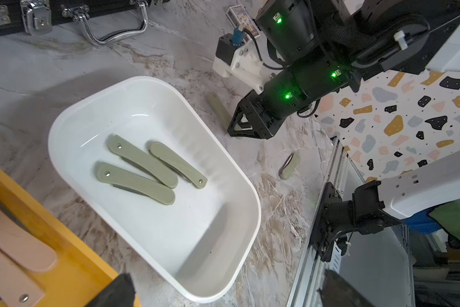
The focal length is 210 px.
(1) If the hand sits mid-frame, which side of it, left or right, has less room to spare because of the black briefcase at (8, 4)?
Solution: left
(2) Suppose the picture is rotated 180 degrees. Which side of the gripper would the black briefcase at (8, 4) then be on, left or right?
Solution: right
